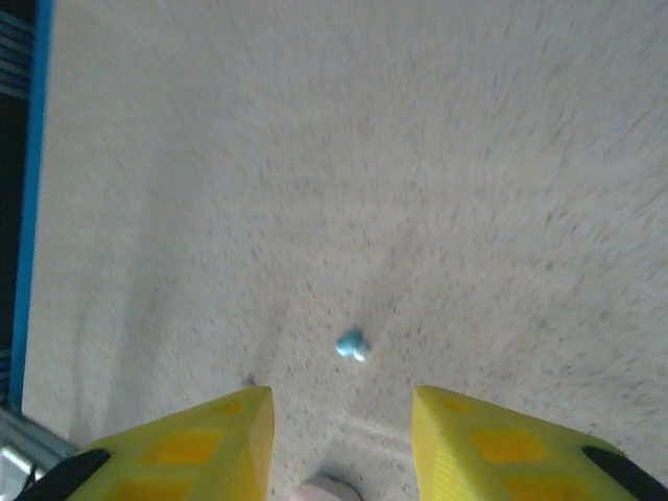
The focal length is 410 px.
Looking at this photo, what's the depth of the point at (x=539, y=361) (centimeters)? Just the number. 26.3
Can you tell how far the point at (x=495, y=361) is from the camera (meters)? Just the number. 0.277
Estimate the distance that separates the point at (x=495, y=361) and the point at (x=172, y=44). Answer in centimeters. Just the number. 48.0
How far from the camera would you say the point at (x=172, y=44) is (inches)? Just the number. 18.7
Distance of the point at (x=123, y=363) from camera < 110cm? Yes.
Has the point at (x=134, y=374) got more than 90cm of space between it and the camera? No.
